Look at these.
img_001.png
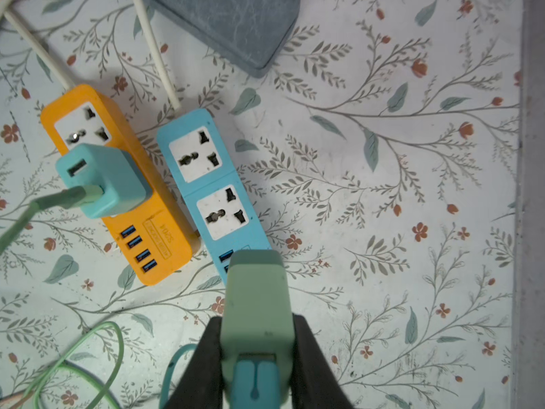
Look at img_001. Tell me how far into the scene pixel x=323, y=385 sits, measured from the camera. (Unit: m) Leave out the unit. 0.063
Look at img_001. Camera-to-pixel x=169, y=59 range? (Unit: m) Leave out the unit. 0.207
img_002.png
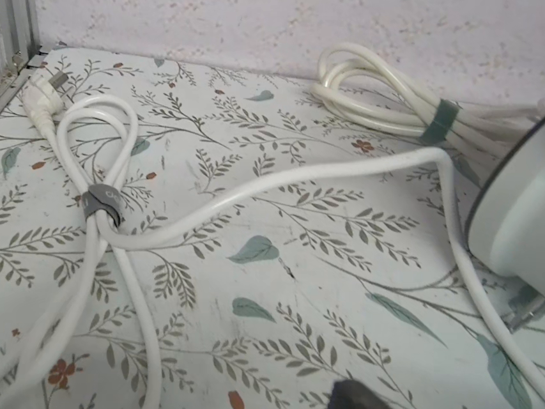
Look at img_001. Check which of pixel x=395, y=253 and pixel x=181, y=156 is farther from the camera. pixel x=395, y=253
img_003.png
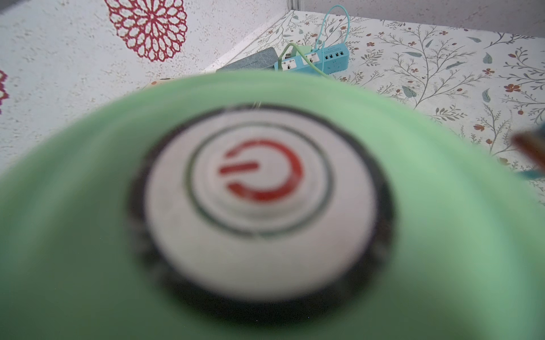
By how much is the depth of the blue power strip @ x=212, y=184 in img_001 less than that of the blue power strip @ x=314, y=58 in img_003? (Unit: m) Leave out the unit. 0.216
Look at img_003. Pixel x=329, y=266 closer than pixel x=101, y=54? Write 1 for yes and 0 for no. 1
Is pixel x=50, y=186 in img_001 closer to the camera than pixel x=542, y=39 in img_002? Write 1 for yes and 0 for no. 1
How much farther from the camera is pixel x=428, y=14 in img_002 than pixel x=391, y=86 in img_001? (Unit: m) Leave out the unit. 0.177
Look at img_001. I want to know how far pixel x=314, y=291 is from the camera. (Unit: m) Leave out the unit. 0.233
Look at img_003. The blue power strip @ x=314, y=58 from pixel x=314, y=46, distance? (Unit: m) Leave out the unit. 0.091
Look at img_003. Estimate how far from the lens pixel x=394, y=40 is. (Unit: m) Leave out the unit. 0.406
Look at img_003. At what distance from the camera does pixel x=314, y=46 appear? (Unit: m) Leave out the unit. 0.467
